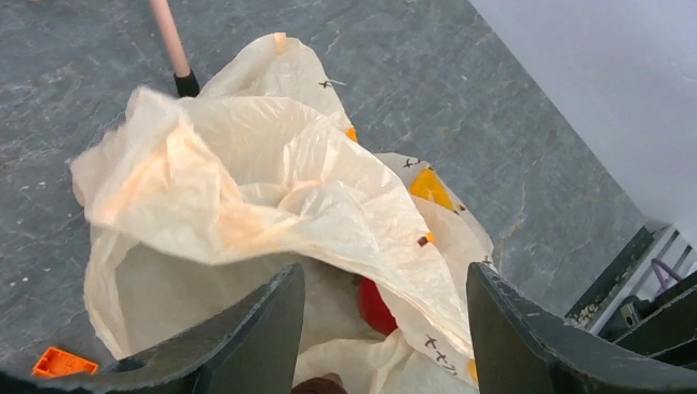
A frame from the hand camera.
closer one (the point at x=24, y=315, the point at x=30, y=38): the point at x=24, y=315
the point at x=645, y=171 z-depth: 68.9 centimeters
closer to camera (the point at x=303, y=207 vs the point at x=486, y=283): the point at x=486, y=283
